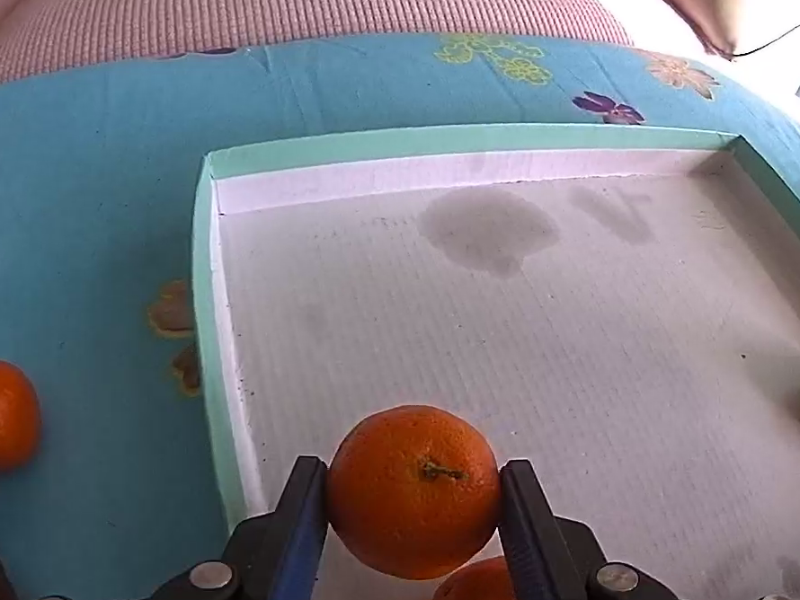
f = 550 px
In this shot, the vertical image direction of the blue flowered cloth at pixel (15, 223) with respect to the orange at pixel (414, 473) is up.
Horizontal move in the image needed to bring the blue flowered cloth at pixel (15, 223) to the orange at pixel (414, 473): right.
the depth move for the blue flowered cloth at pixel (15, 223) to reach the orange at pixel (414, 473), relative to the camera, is closer
